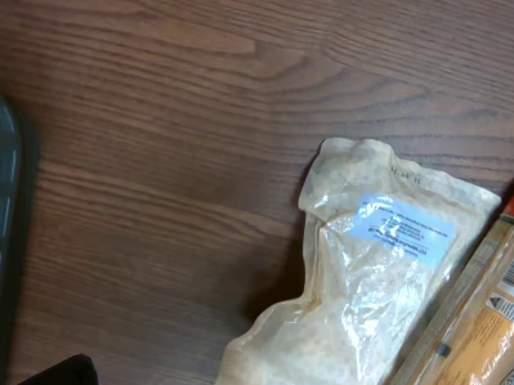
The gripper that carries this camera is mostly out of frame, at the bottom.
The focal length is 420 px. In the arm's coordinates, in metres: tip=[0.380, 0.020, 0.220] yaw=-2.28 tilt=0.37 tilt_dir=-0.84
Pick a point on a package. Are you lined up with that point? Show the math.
Package: pixel (396, 216)
Where the gripper would land: (294, 250)
Error right in the picture ≈ 0.068 m
Error up in the picture ≈ 0.028 m
Picture right, in the arm's axes = (cos(yaw), sin(yaw)) = (cos(-2.28), sin(-2.28)) = (-0.651, -0.759)
Picture up, in the arm's axes = (-sin(yaw), cos(yaw)) = (0.759, -0.651)
Move = error right · picture right + error up · picture up = 0.068 · (-0.651, -0.759) + 0.028 · (0.759, -0.651) = (-0.023, -0.070) m
Goal = tip + move = (0.380, 0.020) + (-0.023, -0.070) = (0.357, -0.050) m
Distance to move = √((-0.023)² + (-0.070)²) = 0.074 m
Lined up (within 0.02 m)? 0.074 ≥ 0.02, so no
